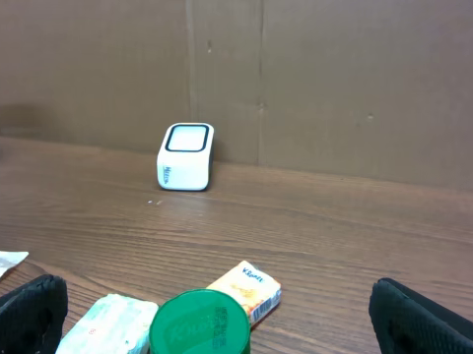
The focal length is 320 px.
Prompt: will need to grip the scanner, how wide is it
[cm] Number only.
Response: 9.2

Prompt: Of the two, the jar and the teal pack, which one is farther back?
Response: teal pack

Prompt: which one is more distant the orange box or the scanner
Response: scanner

